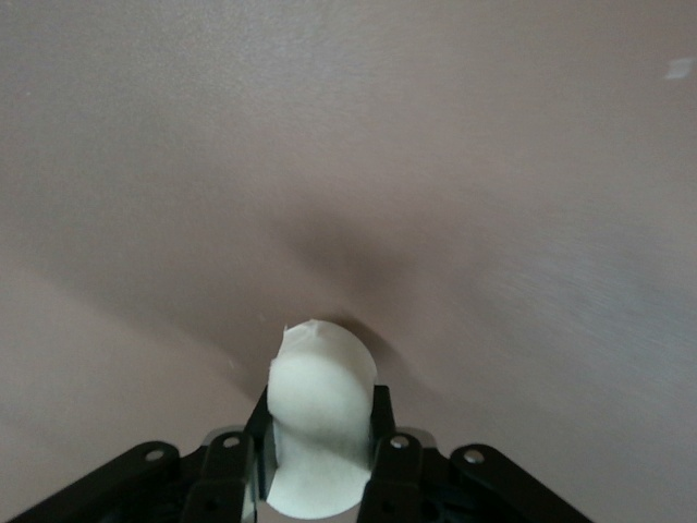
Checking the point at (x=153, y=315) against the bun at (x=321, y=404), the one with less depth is the bun at (x=321, y=404).
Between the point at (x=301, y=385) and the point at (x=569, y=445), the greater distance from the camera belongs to the point at (x=569, y=445).
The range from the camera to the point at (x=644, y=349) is 16.3cm.
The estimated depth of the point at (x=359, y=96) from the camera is 14.9cm.
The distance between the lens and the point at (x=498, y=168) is 15.1cm.
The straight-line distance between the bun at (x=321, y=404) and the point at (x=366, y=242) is 6.2cm.
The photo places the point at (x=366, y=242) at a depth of 16.2cm.
